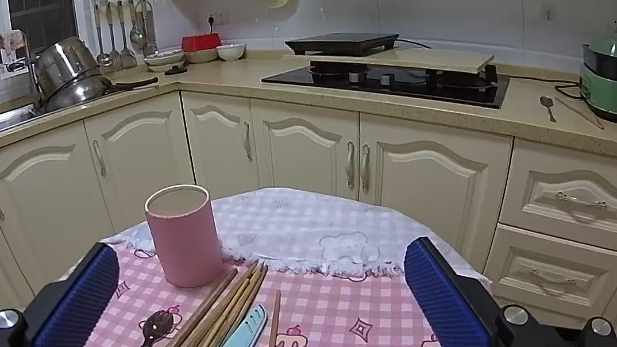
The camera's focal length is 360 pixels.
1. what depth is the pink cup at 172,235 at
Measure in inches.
15.3 inches
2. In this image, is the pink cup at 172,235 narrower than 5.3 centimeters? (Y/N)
N
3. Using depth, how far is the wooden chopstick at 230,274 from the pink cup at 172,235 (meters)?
0.095 meters
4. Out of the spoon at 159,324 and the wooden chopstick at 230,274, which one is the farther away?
the wooden chopstick
